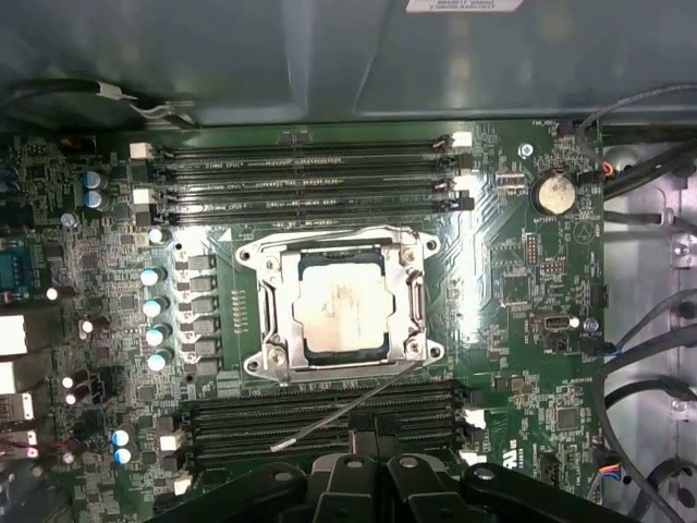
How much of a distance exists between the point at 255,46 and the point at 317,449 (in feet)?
0.62

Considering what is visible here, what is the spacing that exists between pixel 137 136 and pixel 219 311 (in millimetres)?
94

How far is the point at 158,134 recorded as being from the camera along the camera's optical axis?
21.0cm

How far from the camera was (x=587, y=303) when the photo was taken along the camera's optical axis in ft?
0.78

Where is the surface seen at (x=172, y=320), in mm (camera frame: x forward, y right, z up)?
(217, -89, -27)

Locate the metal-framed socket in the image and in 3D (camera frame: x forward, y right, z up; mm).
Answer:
(419, 311), at (222, 37, -23)

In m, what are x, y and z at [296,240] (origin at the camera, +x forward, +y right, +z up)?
(0.216, -0.026, 0.013)

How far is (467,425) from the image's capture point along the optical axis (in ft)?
0.72

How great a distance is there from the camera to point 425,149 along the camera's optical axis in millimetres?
219

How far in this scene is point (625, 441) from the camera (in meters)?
0.26

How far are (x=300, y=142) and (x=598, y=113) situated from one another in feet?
0.47

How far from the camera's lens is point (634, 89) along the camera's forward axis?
19.2 centimetres

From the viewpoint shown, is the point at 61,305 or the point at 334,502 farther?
the point at 61,305

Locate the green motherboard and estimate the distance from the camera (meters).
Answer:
[512, 274], 0.232 meters

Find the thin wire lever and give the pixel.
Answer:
(357, 402)

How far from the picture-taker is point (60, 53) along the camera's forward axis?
0.450ft

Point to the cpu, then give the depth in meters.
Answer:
(340, 312), 0.216 meters

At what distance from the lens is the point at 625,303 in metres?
0.26

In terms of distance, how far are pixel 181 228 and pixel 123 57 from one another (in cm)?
8.8

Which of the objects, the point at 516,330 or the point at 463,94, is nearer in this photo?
the point at 463,94

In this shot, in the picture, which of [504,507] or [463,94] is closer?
[504,507]
